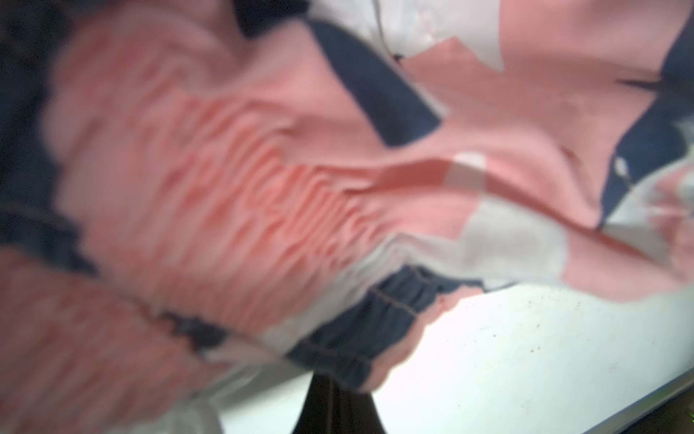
> So how far is the point at (x=417, y=392) from the point at (x=511, y=401)?
A: 73 mm B: 42 mm
A
> whats closer to the camera the point at (x=511, y=401) or the point at (x=407, y=418)
A: the point at (x=407, y=418) B: the point at (x=511, y=401)
A
> How much distance lies between the point at (x=345, y=372) and the point at (x=407, y=418), point to point?
A: 42 mm B: 79 mm
B
